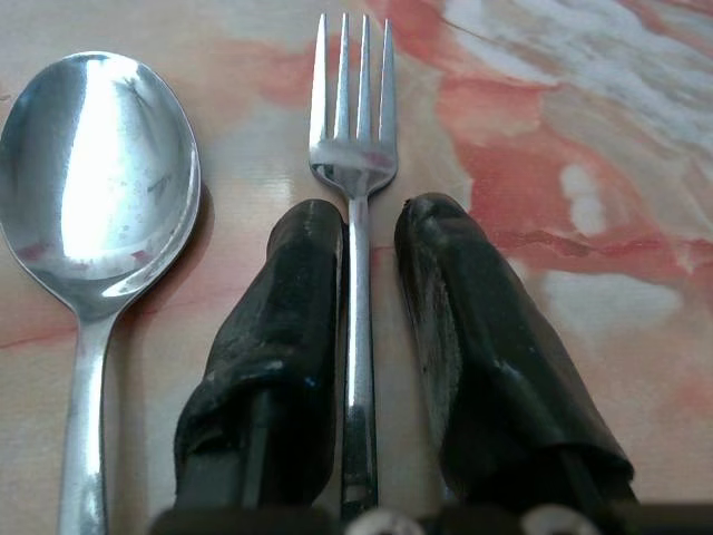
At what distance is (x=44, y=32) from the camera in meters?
0.14

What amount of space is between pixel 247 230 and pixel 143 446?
0.05 meters

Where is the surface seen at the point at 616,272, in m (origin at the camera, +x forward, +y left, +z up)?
(0.112, -0.065, -0.002)

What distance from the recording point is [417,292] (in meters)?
0.09

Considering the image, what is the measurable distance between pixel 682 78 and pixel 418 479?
158 millimetres

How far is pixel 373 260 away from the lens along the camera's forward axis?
0.340 ft

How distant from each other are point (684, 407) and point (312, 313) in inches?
3.26

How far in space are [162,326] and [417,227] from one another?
0.187 ft

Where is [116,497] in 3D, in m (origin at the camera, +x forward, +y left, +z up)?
(0.074, 0.040, -0.039)

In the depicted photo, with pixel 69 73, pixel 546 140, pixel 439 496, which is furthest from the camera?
pixel 546 140

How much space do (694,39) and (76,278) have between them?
0.706 ft

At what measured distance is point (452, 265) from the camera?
73 millimetres

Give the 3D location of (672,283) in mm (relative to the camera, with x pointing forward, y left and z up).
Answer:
(112, -78, -5)

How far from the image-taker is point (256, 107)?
0.12 meters

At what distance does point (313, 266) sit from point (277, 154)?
0.05 meters

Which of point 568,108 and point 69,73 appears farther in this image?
point 568,108

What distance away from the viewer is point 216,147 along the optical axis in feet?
0.38

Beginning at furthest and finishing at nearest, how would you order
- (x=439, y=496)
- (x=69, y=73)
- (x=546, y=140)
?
(x=546, y=140) > (x=69, y=73) > (x=439, y=496)

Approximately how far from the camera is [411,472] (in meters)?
0.08

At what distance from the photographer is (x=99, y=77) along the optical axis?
0.11 meters

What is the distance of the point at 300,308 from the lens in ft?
0.22

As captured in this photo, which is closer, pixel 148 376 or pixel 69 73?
pixel 148 376

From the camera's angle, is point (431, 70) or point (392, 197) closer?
point (392, 197)
